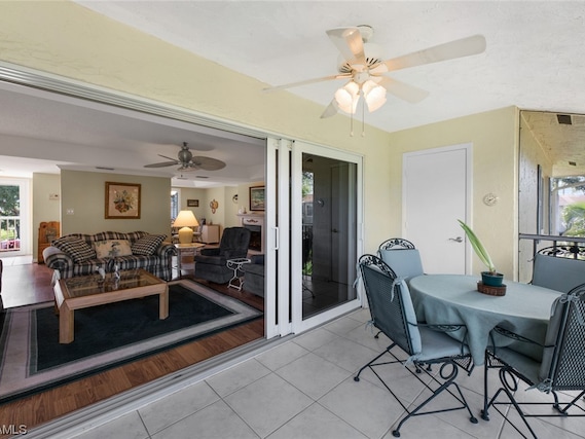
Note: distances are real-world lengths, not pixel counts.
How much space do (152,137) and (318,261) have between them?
3.24m

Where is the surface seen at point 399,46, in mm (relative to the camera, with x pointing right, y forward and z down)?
(778, 1960, -1260)

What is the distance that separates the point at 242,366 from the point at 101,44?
256cm

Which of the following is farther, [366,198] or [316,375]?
[366,198]

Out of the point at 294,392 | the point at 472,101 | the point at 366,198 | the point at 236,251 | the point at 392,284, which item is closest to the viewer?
the point at 392,284

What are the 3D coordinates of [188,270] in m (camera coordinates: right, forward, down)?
(-2.28, 5.80, 1.13)

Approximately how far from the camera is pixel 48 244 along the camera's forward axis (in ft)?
22.7

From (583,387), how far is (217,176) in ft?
22.1

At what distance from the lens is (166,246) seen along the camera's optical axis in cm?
529

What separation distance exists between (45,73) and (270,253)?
2.04 metres

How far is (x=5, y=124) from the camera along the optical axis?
3.62 m

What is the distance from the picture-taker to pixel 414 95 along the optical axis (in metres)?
1.82

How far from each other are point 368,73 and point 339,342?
241cm

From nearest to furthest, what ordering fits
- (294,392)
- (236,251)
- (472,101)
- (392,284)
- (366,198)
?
(392,284)
(294,392)
(472,101)
(366,198)
(236,251)

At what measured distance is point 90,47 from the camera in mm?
1603

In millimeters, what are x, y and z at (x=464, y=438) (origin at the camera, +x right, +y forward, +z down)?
(995, 1566, 1272)

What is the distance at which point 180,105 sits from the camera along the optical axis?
1.97 m

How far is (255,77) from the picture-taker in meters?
2.40

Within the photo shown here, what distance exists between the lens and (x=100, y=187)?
20.2 ft

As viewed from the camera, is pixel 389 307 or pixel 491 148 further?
pixel 491 148

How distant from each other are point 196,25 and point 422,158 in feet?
10.1

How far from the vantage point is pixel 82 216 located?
19.5 ft

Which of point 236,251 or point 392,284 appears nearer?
point 392,284
